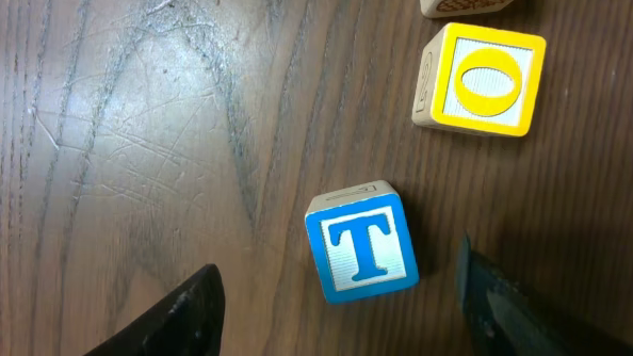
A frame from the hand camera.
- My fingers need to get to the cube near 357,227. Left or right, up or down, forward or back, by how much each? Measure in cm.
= right by 0.8, up by 1.0, forward by 1.6
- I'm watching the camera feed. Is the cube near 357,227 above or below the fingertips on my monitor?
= above
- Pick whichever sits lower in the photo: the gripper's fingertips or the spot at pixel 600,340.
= the spot at pixel 600,340
